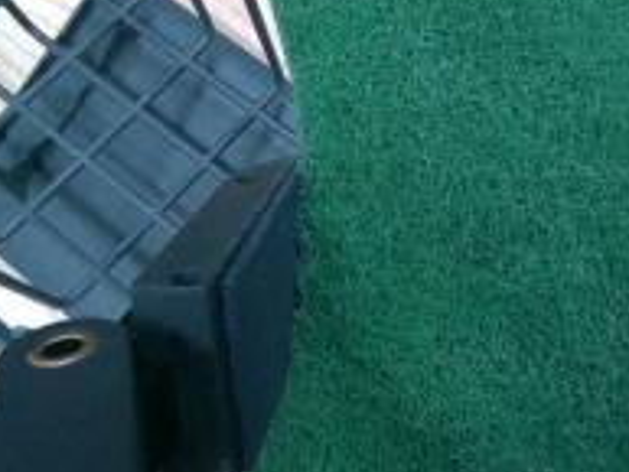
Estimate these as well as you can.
(1) Could you work out the distance between the point at (158, 336) and the point at (233, 135), in centimeters? Answer in a sentence.
Solution: A string stretched from the point at (158, 336) to the point at (233, 135) would measure 14.8 cm.
(2) From this vantage point, how far off is the point at (233, 135), in centimeters? Answer in a sentence.
Solution: Judging by eye, the point at (233, 135) is 21.4 cm from the camera.
(3) How far away does the point at (438, 17) sit from the point where this was shot, in centimeters? Answer in a sentence.
Solution: From the viewpoint of this photo, the point at (438, 17) is 8.1 cm away.
(4) camera to the point at (545, 336) distance pls
In centimeters, please. Answer in a sentence.
Solution: Judging by eye, the point at (545, 336) is 7.5 cm from the camera.
(5) What's the 3D distance the point at (301, 372) to the point at (545, 336), in centimeters? Answer in a sentence.
Solution: The direct distance between the point at (301, 372) and the point at (545, 336) works out to 2.8 cm.
(6) Estimate how far the point at (474, 252) lies from the point at (604, 170) in the physical scene. In centimeters, please. Answer in a sentence.
Solution: Between the point at (604, 170) and the point at (474, 252), the distance is 1.8 cm.
(7) What's the range from the camera to the point at (301, 372), in centimeters? Answer in a sentence.
Solution: From where the picture was taken, the point at (301, 372) is about 8.5 cm away.
